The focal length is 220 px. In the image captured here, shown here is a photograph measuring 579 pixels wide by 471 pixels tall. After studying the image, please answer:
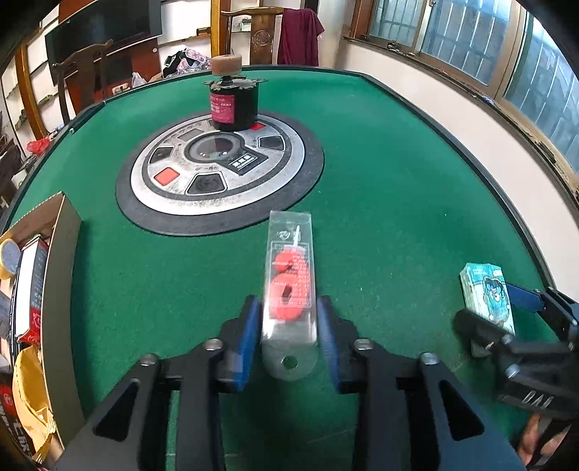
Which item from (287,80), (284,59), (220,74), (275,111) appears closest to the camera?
(220,74)

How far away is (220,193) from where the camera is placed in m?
0.17

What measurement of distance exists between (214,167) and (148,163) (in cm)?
8.2

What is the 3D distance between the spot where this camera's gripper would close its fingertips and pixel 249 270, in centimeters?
3.2

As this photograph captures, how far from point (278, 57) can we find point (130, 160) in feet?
3.61

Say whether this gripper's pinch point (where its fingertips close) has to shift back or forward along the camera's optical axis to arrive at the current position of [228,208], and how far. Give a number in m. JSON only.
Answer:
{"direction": "forward", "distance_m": 0.036}

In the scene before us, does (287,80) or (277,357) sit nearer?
(277,357)

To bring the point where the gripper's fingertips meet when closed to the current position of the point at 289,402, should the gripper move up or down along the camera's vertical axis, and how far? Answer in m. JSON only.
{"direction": "down", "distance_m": 0.050}

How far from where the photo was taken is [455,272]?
15.1cm

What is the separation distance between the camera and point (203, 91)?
0.33 metres

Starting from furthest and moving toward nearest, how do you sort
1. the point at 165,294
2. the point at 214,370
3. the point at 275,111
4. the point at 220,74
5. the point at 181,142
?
the point at 275,111 > the point at 181,142 > the point at 220,74 > the point at 165,294 > the point at 214,370

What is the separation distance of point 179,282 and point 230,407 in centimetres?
8.3

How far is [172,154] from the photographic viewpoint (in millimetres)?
204

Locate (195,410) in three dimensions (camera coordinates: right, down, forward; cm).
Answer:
(-2.5, 4.5, 4.4)

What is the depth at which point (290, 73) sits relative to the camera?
0.43 m

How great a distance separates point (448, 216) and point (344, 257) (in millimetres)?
140

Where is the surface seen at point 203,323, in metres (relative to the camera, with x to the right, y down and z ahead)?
(-0.050, 0.047, 0.118)

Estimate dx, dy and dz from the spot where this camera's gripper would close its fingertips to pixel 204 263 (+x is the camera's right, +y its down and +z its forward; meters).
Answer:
(-0.055, -0.021, 0.009)

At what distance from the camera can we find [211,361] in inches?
2.59

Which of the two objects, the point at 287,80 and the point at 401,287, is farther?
the point at 287,80

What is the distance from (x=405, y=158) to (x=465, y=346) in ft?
0.74

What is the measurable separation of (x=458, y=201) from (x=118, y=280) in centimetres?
34.6

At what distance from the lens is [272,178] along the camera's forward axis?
0.19 m

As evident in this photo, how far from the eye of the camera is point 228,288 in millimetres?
132

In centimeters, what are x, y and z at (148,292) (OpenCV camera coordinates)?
(-9.2, 3.2, 12.4)

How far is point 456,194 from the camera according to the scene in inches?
8.43

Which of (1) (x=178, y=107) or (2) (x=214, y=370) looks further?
(1) (x=178, y=107)
